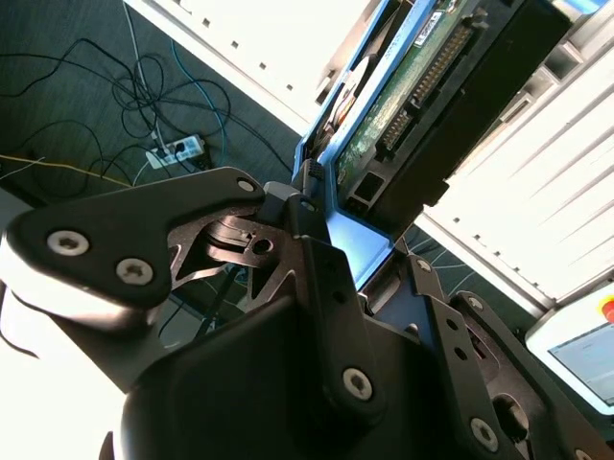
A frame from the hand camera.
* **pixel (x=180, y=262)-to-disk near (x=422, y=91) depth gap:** 2 centimetres
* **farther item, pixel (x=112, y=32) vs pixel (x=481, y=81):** pixel (x=112, y=32)
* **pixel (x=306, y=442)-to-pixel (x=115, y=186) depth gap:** 149 centimetres
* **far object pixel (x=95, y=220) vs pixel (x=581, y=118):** pixel (x=581, y=118)
